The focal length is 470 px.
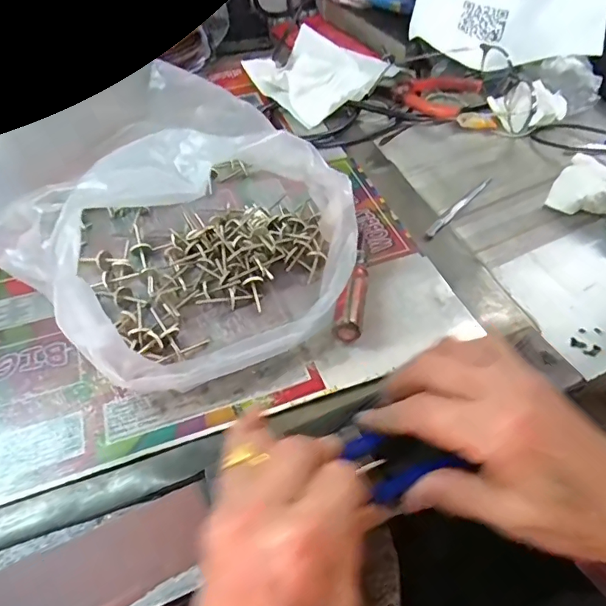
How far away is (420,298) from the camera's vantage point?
13.43 inches

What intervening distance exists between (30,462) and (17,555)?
0.157ft

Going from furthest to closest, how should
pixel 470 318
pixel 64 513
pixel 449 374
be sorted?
pixel 470 318 > pixel 64 513 > pixel 449 374

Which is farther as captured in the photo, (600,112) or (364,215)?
(600,112)

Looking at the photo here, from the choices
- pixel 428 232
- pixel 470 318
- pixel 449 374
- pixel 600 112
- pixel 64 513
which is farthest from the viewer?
pixel 600 112

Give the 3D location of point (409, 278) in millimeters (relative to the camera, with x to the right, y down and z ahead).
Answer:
(80, -19, 355)

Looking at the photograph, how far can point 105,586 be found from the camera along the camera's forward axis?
22.8cm

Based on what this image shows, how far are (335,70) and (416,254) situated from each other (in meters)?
0.294

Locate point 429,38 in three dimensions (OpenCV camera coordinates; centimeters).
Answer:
(14.7, -30.6, 54.7)

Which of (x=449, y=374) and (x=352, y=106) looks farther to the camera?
(x=352, y=106)

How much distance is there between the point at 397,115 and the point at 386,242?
19.8 centimetres

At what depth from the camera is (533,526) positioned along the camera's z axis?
0.203 meters

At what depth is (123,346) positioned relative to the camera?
273 millimetres

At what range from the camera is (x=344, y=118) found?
51.5 centimetres

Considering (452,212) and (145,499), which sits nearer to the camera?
(145,499)

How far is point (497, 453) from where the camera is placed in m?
0.201

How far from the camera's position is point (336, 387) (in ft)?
0.956

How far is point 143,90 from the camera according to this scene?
42.5 centimetres

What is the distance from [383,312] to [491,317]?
76mm

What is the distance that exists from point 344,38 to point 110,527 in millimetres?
633

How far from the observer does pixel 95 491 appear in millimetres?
256

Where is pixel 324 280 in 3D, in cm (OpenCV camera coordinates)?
(1.5, -1.6, 33.7)

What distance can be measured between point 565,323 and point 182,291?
27.2cm
